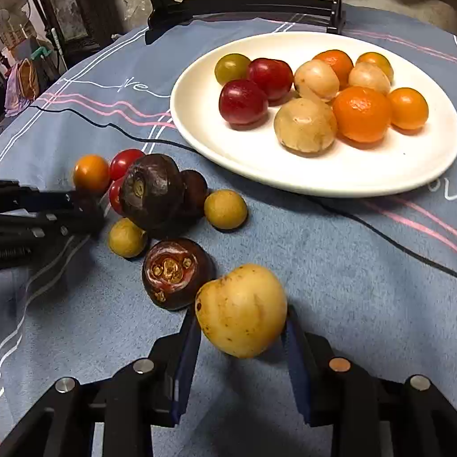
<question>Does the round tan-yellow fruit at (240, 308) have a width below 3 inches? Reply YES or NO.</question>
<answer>YES</answer>
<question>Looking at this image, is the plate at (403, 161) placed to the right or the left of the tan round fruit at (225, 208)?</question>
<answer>right</answer>
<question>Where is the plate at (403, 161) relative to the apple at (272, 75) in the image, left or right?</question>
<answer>right</answer>
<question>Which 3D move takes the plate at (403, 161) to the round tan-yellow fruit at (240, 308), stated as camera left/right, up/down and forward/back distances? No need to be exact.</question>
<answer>5 inches to the left; 3 inches down; 3 inches back</answer>
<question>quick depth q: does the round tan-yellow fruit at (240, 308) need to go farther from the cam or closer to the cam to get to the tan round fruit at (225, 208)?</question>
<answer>farther</answer>
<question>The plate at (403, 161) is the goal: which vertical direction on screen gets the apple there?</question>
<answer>down</answer>
